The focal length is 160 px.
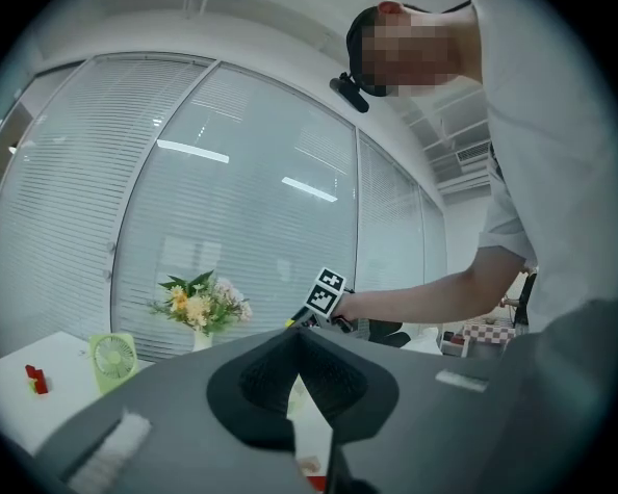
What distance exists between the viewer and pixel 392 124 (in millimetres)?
1527

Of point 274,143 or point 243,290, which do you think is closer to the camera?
point 243,290

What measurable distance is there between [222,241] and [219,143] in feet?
1.431

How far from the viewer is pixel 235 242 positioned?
22.38 inches

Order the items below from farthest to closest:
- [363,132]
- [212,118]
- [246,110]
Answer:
[363,132]
[246,110]
[212,118]

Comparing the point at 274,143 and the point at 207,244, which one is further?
the point at 274,143

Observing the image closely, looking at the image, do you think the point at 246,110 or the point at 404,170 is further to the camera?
the point at 404,170

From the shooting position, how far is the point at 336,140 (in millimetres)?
916

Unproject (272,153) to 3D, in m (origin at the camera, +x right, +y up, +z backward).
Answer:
(-0.171, 0.448, -0.674)

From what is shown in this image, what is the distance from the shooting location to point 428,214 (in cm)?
163.4

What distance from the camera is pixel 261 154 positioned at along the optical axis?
646mm

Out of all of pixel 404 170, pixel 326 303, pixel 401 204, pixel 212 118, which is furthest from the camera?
pixel 404 170

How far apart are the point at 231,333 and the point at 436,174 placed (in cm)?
344.6

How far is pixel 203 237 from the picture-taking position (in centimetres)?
50.7

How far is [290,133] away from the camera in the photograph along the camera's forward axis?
0.739 m

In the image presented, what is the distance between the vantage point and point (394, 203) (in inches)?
46.81

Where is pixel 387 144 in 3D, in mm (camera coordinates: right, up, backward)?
(787, 1023, -1326)

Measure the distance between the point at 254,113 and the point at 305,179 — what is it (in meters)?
0.446

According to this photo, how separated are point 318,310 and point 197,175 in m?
0.644

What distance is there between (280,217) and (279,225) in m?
0.033

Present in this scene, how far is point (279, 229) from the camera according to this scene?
0.662 meters

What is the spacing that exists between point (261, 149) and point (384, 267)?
1.005 metres

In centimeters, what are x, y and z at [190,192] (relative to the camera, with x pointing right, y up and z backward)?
(-44.1, 20.8, -48.6)
